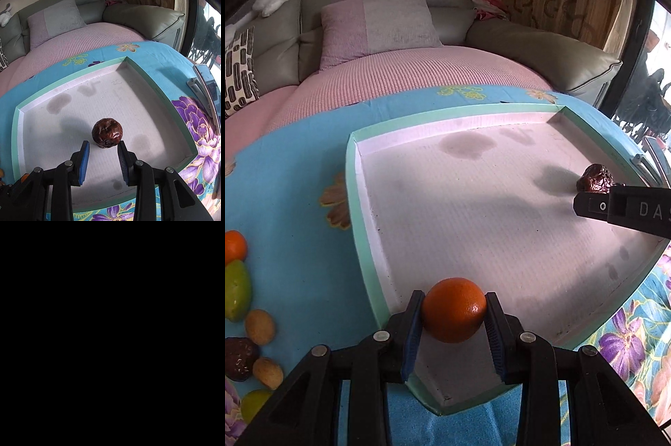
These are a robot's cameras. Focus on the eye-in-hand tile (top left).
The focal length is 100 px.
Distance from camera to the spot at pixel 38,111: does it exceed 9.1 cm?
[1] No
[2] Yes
2
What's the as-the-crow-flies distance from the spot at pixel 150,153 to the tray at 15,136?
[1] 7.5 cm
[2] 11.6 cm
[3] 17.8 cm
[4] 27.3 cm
4
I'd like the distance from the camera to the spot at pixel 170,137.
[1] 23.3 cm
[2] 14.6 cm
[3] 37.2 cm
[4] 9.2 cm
2
